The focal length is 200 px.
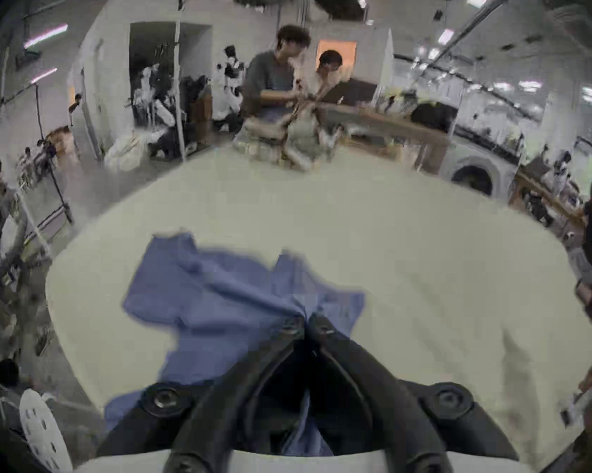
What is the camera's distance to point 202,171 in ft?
1.803

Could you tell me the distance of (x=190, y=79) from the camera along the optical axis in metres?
2.833

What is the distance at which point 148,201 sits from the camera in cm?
42.2

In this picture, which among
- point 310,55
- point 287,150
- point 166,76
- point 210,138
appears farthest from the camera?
point 310,55

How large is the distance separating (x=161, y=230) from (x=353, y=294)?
1.243 feet

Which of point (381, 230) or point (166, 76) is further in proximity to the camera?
point (166, 76)

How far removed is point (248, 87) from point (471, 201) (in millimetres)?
1493

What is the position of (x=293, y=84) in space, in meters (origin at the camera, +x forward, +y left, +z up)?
(1.298, 0.031, 1.206)

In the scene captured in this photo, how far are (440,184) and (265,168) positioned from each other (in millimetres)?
712

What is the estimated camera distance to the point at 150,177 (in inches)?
69.98

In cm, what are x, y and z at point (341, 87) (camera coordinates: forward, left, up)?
(100.7, -27.8, 93.0)

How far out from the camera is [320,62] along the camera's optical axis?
131.6 cm

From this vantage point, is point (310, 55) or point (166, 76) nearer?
point (166, 76)

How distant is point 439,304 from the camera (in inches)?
10.89

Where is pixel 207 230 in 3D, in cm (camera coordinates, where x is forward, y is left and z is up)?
(36.7, 17.1, 1.0)

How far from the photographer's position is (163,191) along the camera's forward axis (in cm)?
45.7

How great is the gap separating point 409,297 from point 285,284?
0.204 meters

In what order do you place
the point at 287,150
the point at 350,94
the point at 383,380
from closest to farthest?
the point at 383,380
the point at 287,150
the point at 350,94

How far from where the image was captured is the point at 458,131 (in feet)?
2.735

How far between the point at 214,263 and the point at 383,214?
39.0 cm

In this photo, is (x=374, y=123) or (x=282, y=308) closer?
(x=282, y=308)

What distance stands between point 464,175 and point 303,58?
571.0 cm

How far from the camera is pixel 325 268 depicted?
0.326 meters
